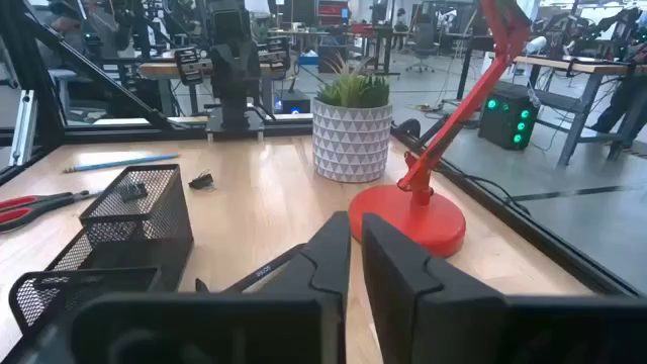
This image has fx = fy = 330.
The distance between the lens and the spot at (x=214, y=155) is 62.9 centimeters.
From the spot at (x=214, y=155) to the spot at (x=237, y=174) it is 10.0 centimeters.
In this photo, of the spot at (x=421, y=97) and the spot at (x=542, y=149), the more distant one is the spot at (x=421, y=97).
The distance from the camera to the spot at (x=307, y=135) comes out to 75.3 centimeters.
